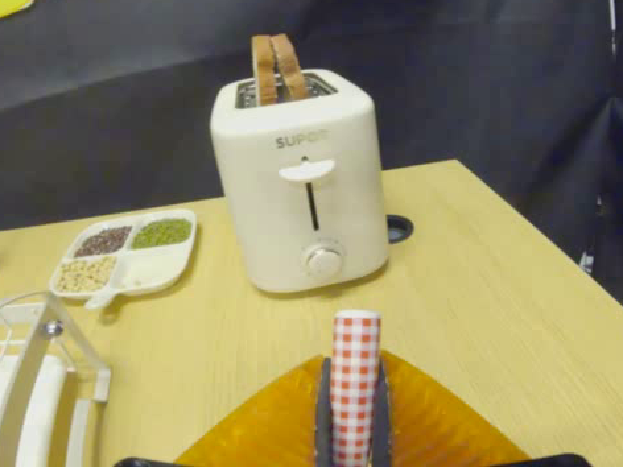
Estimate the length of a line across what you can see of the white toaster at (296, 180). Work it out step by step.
Physical span ≈ 10.8 cm
Endpoints: (225, 193), (380, 166)
Span in the image = √((380 - 225)² + (193 - 166)²) = 157 px
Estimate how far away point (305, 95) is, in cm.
33.0
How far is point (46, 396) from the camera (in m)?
0.207
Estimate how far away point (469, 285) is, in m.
0.328
